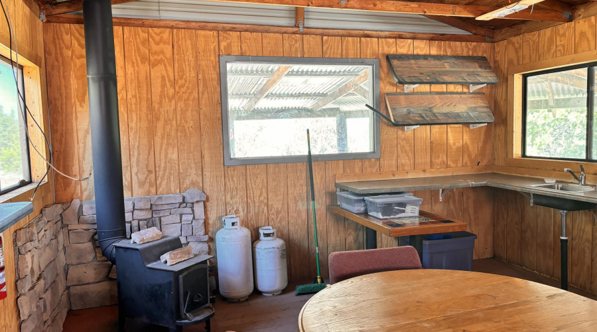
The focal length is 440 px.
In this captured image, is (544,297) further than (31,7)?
No

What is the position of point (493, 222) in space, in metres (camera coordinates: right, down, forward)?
(2.18, 0.64, 4.94)

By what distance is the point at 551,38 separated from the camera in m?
4.14

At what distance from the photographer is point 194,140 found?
156 inches

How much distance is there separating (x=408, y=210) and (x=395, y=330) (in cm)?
221

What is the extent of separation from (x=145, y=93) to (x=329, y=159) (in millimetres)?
1791

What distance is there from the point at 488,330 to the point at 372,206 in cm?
226

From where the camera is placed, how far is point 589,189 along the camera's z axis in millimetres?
3617

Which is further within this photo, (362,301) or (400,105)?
(400,105)

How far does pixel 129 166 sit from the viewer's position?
382 cm

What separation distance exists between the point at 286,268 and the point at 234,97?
5.38ft

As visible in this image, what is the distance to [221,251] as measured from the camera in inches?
151

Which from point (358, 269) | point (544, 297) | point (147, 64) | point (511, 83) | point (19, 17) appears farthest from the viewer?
point (511, 83)

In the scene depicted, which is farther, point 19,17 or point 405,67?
point 405,67

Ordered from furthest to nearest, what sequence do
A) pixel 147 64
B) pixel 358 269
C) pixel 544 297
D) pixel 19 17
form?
pixel 147 64, pixel 19 17, pixel 358 269, pixel 544 297

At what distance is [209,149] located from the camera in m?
4.00

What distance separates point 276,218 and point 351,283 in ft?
7.42

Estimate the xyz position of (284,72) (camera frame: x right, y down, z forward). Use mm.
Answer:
(-130, -899, 4219)

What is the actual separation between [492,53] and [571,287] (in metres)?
2.49

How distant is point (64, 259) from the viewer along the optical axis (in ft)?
12.0

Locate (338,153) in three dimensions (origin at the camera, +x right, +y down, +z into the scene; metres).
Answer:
(0.40, -0.12, 4.37)

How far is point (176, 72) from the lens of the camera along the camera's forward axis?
12.7 ft

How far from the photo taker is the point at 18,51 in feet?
9.06
